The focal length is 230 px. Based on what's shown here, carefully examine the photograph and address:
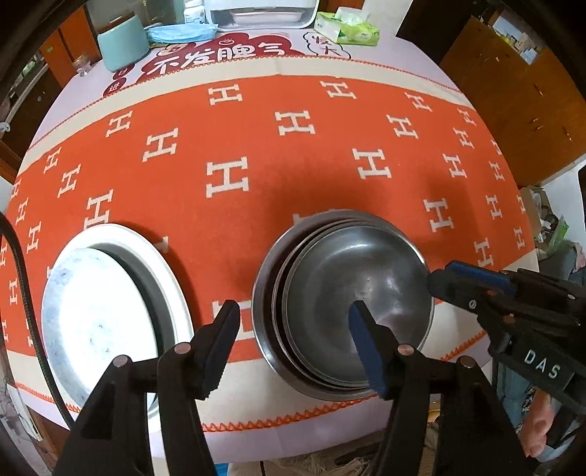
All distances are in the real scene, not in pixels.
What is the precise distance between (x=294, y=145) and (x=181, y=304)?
0.693 ft

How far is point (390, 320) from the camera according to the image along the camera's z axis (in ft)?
0.499

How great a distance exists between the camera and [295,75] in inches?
11.37

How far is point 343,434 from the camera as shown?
0.176 meters

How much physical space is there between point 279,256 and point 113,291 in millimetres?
169

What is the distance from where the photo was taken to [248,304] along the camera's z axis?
0.201 m

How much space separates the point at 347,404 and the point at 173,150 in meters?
0.347

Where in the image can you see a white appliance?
(259, 12)

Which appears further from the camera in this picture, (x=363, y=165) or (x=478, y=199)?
(x=478, y=199)

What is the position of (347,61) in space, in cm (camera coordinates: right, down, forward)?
(11.1, -37.0, 32.3)

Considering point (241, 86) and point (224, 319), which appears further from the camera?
point (241, 86)

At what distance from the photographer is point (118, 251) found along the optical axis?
178 millimetres

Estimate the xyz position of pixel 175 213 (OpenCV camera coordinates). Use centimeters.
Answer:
(-12.1, -3.6, 21.2)

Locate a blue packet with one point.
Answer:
(180, 32)

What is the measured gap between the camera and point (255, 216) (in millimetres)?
222

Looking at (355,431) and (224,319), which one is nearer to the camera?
(224,319)

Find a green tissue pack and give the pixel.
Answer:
(347, 27)

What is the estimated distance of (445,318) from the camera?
0.221 metres

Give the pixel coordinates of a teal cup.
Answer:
(120, 40)

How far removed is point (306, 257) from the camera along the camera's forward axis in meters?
0.144

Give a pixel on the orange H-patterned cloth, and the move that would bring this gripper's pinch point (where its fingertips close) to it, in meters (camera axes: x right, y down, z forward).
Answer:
[256, 146], offset (-0.041, -0.153, 0.112)

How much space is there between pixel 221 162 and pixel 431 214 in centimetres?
26.7
